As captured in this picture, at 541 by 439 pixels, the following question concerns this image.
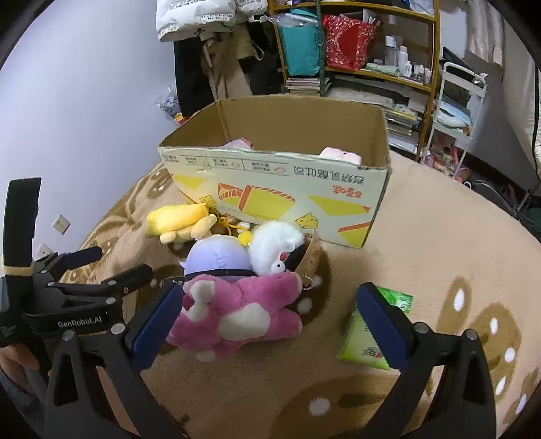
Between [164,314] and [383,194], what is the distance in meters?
0.167

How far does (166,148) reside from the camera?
0.650ft

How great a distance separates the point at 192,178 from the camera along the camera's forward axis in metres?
0.227

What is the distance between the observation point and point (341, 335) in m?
0.173

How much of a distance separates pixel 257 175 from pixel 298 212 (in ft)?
0.180

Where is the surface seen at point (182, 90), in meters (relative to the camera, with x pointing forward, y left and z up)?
(0.792, 0.424, 0.644)

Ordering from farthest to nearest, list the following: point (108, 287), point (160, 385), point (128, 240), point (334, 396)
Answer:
point (128, 240), point (160, 385), point (334, 396), point (108, 287)

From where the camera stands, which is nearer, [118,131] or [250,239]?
[250,239]

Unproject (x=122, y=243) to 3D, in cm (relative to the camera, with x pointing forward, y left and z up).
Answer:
(29.0, 25.1, -3.3)

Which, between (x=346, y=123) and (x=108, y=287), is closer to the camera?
(x=108, y=287)

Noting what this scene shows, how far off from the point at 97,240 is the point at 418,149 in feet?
3.895

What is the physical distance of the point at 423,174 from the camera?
0.900 feet

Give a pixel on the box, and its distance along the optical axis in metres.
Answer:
(281, 176), 0.175 metres

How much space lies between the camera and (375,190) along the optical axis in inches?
5.83

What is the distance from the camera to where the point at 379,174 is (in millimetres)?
135

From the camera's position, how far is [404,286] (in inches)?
7.26

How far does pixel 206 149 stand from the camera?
0.584 ft

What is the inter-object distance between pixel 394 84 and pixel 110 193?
5.033 feet
